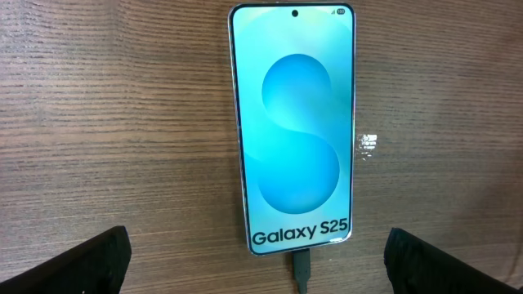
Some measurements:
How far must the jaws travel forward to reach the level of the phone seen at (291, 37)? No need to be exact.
8 centimetres along the approach axis.
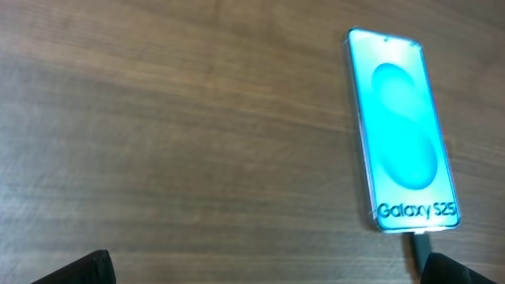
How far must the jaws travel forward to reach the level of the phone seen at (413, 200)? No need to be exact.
10 centimetres along the approach axis.
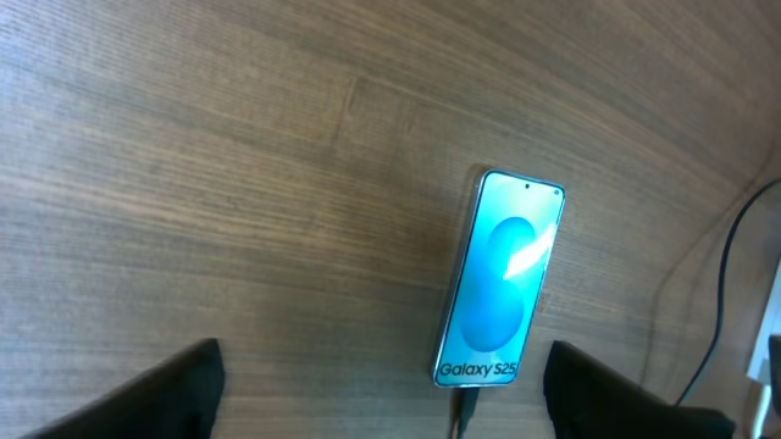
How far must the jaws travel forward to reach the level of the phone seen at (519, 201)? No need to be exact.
16 centimetres along the approach axis.
